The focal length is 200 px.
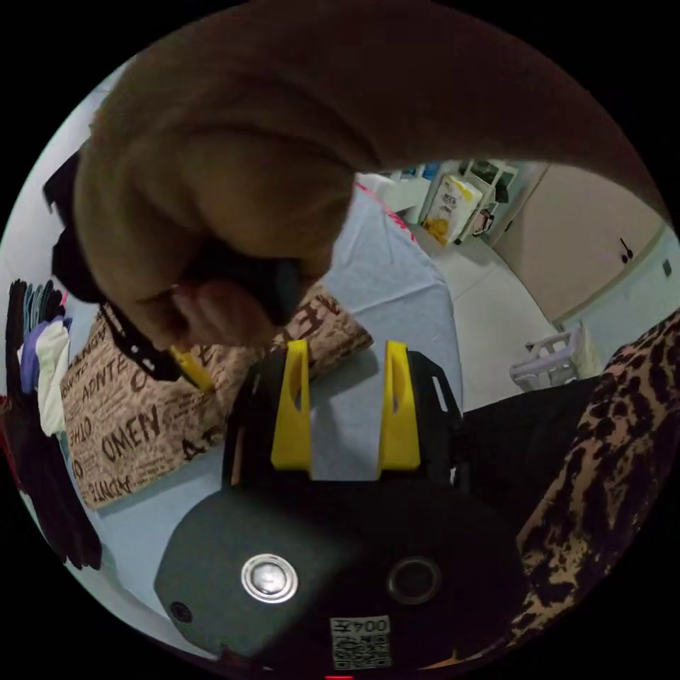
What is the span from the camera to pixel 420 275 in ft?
0.90

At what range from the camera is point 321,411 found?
21.1 cm

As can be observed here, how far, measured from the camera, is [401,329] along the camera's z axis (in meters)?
0.24

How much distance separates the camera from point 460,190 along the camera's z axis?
3.385ft

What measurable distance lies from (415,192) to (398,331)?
1.51 meters

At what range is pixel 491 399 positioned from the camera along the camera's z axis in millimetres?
1017

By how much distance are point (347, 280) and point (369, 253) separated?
0.06m

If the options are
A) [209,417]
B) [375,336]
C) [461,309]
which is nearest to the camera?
[209,417]

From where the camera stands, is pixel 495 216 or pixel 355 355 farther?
pixel 495 216

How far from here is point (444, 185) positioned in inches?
43.32

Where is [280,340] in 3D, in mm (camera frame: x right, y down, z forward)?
(-66, -7, 209)

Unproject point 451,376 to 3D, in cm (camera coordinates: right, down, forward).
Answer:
(14.0, 3.7, 23.1)

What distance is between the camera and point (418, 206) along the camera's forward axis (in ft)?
4.24

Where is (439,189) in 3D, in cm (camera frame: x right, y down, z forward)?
(75.7, -122.1, 115.3)

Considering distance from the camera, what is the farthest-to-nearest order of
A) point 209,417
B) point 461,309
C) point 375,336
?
point 461,309
point 375,336
point 209,417

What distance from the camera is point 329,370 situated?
0.21 metres

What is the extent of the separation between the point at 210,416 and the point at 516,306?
6.624 feet

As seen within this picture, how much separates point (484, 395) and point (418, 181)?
150.1cm

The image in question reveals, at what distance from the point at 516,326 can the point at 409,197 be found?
1290mm

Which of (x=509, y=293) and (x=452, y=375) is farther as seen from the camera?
(x=509, y=293)

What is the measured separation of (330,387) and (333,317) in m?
0.08

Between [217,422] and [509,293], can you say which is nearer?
[217,422]

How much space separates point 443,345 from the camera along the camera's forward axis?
243 mm
